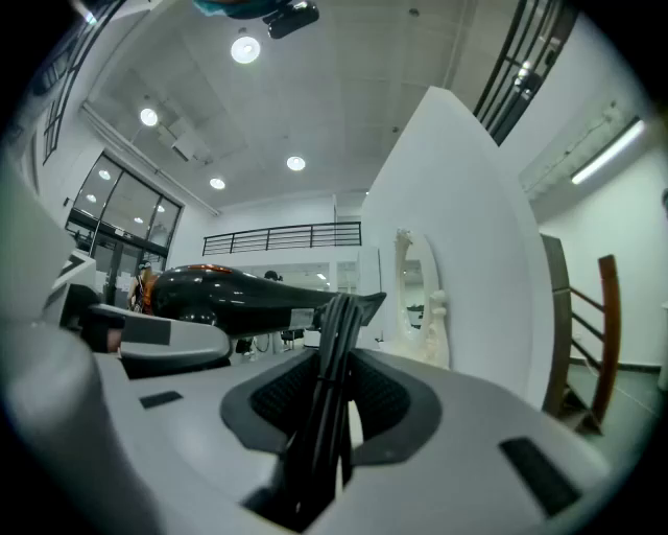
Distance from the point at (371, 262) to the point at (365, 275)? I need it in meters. 0.17
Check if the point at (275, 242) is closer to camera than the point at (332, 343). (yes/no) no
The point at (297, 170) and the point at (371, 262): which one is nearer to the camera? point at (371, 262)
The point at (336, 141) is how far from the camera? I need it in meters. 3.55
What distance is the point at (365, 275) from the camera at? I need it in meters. 1.95
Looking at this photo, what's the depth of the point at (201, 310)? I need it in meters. 0.14
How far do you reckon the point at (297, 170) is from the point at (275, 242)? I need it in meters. 2.33
